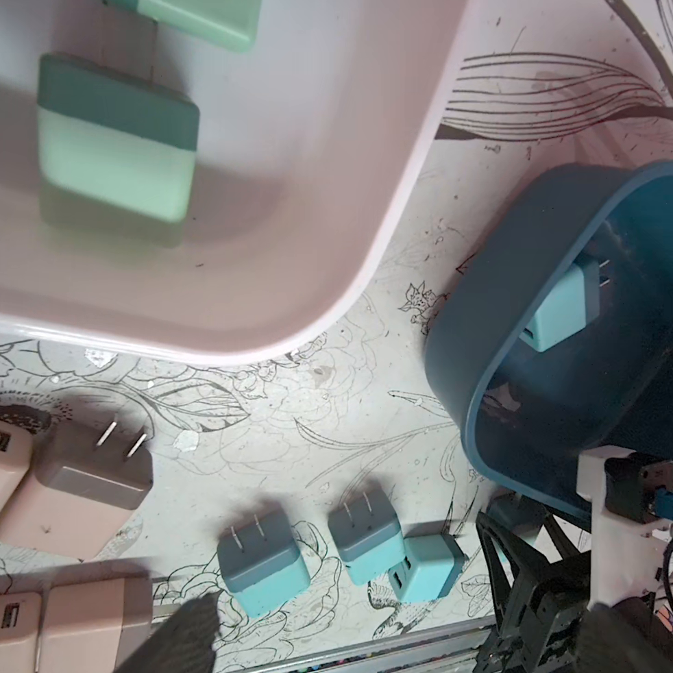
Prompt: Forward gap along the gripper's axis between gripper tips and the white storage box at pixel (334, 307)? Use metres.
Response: 0.082 meters.

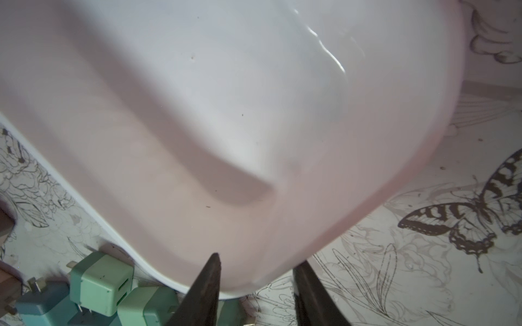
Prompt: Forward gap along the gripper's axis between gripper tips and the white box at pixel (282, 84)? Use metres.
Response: 0.074 meters.

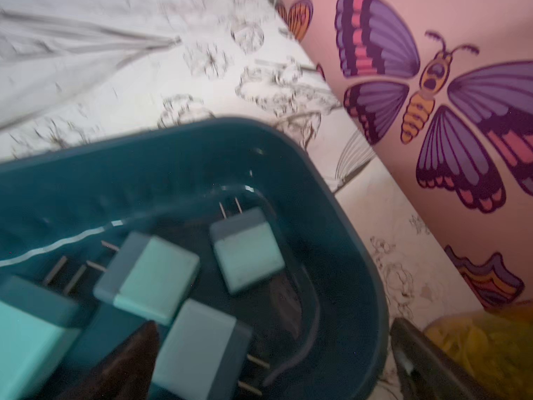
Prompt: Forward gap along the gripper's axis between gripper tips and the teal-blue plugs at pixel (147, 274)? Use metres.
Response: 0.048 meters.

